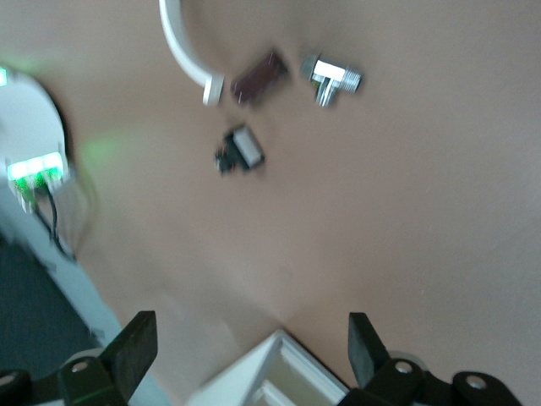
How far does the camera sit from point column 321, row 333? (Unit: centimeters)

Measured from the camera, point column 321, row 333 is 47.8 centimeters away.

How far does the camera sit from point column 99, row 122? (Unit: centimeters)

Measured from the camera, point column 99, row 122 is 49.8 centimeters away.

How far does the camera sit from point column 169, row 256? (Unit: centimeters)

Measured from the camera, point column 169, row 256 is 55.9 centimeters away.

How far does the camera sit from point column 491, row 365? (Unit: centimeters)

Measured from the camera, point column 491, row 365 is 38.0 centimeters away.

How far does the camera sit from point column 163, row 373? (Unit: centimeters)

Measured from the camera, point column 163, row 373 is 74.8 centimeters away.

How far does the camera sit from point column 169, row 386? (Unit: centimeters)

Measured from the camera, point column 169, row 386 is 76.1 centimeters away.

